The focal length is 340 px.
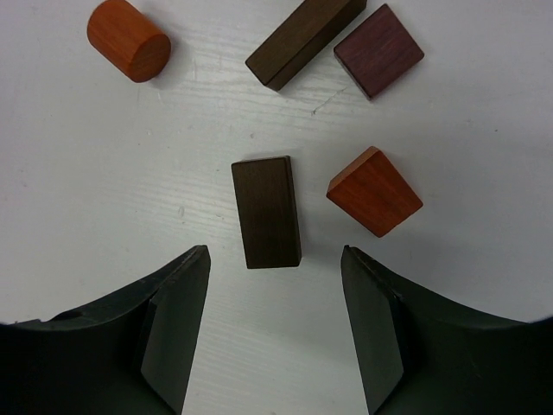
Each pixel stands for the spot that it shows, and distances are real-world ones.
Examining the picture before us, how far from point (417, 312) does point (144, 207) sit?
6.94 inches

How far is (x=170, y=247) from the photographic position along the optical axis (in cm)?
21.2

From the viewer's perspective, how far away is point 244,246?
186mm

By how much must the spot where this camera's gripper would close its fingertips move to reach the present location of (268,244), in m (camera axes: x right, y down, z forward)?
(-0.003, 0.000, 0.034)

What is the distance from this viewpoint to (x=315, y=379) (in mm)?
213

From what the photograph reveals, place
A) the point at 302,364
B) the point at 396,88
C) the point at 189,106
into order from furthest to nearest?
the point at 302,364
the point at 189,106
the point at 396,88

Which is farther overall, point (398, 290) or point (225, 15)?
point (225, 15)

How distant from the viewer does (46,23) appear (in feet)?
0.642

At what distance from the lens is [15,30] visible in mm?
200

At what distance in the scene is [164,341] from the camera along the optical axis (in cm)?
9.2

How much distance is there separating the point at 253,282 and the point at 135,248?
79 mm

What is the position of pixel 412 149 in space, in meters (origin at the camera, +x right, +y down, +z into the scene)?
(0.071, -0.029, 0.172)

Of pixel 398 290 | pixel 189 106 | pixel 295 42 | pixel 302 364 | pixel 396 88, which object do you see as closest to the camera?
pixel 398 290

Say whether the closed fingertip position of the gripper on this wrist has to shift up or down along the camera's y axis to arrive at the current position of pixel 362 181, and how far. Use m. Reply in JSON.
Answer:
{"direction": "up", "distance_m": 0.031}

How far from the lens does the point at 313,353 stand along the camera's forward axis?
0.685ft

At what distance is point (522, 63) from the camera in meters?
0.155

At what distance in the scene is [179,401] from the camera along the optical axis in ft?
0.346

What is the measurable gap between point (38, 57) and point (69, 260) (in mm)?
129

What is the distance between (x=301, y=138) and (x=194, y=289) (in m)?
0.098

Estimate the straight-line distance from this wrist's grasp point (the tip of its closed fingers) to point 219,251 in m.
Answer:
0.066

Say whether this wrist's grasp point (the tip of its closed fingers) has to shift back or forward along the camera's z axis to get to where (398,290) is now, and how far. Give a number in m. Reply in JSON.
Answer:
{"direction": "back", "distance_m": 0.058}

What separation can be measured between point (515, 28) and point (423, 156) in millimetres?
67

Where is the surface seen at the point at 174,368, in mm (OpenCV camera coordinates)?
(-29, 48, 100)

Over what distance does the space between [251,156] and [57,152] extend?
12.6 cm

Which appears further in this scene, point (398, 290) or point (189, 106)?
point (189, 106)

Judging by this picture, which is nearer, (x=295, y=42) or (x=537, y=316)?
(x=295, y=42)

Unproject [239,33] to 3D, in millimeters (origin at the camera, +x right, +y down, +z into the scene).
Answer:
(-18, -90, 176)
